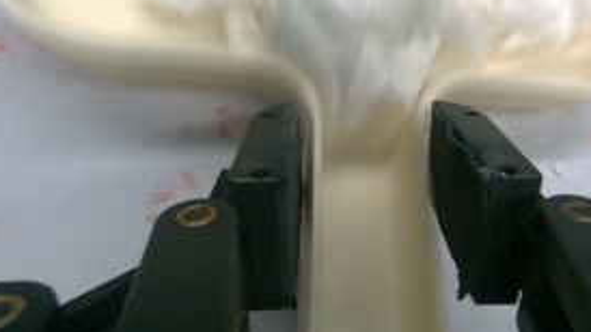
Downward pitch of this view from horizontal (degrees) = 73
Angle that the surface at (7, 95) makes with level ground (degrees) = 0
